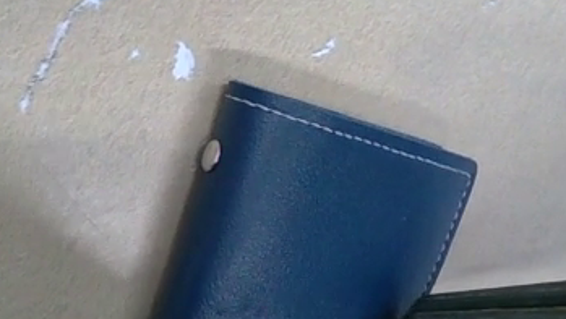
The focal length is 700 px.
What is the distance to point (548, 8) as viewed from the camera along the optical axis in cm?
21.1

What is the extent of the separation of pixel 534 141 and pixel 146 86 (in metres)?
0.135

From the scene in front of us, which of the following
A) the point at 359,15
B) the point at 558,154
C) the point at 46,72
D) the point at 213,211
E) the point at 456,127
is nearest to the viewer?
the point at 46,72

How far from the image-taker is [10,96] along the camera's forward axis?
122 millimetres

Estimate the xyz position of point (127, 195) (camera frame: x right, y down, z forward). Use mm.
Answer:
(-32, 7, 142)

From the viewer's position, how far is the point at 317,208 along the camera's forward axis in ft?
0.519

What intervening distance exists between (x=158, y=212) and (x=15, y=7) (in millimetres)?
51

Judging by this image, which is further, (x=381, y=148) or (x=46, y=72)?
(x=381, y=148)

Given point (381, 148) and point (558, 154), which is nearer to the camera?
point (381, 148)

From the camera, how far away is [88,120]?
13.2 centimetres

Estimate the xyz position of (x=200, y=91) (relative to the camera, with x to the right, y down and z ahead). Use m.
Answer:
(-0.018, -0.014, 0.147)

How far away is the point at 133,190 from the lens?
0.467 feet

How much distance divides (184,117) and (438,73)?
0.250 feet

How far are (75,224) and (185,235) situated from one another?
0.025 metres

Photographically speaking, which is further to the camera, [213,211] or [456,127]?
[456,127]

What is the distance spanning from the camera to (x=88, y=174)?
0.443 feet

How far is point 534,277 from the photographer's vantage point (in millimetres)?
248

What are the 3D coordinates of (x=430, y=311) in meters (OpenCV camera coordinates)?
(0.034, 0.036, 0.167)

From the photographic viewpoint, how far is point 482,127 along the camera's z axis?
0.679 feet

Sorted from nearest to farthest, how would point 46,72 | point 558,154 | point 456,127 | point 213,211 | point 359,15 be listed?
point 46,72 → point 213,211 → point 359,15 → point 456,127 → point 558,154

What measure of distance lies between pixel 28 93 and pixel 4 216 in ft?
0.077

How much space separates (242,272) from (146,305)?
0.023 m

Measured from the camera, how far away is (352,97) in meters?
0.174
